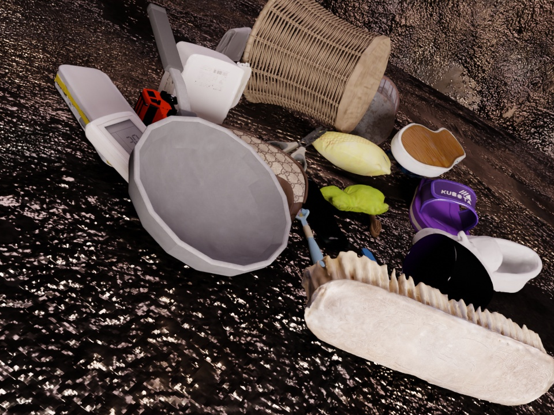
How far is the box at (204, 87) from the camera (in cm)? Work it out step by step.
Edge pixels: (165, 72), (237, 104)
Real span parallel to the image plane ≈ 12.0 cm
Apparent span = sqrt((237 - 165)^2 + (104 - 72)^2) = 79 px
Focal length ≈ 530 px
Depth = focal length * real span / apparent span = 530 * 12.0 / 79 = 80.5 cm
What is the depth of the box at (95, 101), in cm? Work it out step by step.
Edge pixels: (58, 67), (136, 116)
Real span parallel to the image plane ≈ 11.2 cm
Apparent span = sqrt((136 - 58)^2 + (116 - 67)^2) = 92 px
Depth = focal length * real span / apparent span = 530 * 11.2 / 92 = 64.5 cm
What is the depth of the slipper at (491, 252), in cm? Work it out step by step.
Edge pixels: (413, 236), (535, 276)
Real span parallel to the image plane ≈ 18.7 cm
Apparent span = sqrt((535 - 413)^2 + (276 - 236)^2) = 128 px
Depth = focal length * real span / apparent span = 530 * 18.7 / 128 = 77.4 cm
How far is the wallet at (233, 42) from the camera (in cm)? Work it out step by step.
Edge pixels: (250, 27), (231, 60)
Real span parallel to the image plane ≈ 8.3 cm
Apparent span = sqrt((250 - 231)^2 + (60 - 27)^2) = 38 px
Depth = focal length * real span / apparent span = 530 * 8.3 / 38 = 115.8 cm
